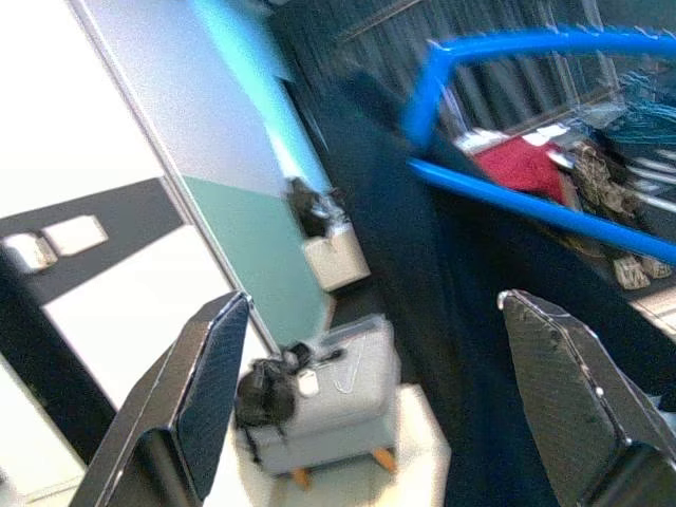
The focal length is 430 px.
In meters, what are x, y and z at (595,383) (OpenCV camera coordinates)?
(0.041, 0.021, 0.068)

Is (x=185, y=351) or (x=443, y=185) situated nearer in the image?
(x=185, y=351)

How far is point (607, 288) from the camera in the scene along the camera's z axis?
0.428 ft

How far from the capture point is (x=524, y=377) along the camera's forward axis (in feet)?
0.298

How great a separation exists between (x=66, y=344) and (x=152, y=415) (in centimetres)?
101.7

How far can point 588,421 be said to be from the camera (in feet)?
0.222

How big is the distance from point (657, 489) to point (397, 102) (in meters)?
0.143

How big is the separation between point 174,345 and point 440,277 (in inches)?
2.96

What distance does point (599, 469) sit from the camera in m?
0.065

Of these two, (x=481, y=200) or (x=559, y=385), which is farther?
(x=481, y=200)

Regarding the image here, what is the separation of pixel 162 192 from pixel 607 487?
1.501 metres

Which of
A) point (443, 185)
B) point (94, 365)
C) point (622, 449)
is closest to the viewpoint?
point (622, 449)

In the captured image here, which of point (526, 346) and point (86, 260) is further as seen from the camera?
point (86, 260)

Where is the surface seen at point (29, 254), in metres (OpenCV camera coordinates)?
(-0.657, 0.005, 0.903)

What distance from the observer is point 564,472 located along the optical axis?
75 millimetres

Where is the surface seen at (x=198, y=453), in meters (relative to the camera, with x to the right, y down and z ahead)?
(-0.024, 0.034, 0.071)

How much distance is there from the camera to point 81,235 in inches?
41.07

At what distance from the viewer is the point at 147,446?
0.062 m

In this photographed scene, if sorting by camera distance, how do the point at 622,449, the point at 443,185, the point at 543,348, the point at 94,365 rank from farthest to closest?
the point at 94,365
the point at 443,185
the point at 543,348
the point at 622,449

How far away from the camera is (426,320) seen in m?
0.114

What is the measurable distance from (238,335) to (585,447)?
0.068 meters

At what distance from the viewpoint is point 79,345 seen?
92.5 centimetres

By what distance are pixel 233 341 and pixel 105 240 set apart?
3.832 feet
